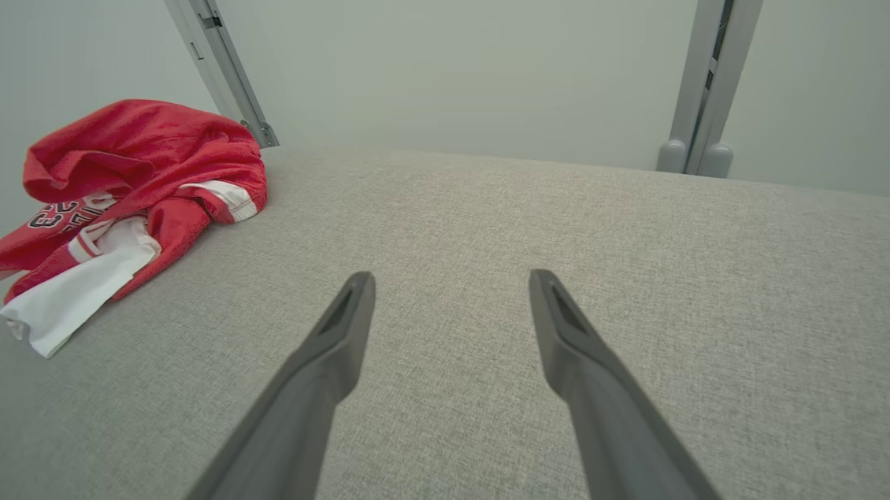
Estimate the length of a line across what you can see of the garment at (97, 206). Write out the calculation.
Real span ≈ 13.2 cm
Opposite edges: (48, 134), (148, 280)
Span in the image = √((148 − 48)² + (280 − 134)²) = 177 px
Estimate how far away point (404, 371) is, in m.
0.219
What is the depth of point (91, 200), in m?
0.320
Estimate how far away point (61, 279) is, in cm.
29.9
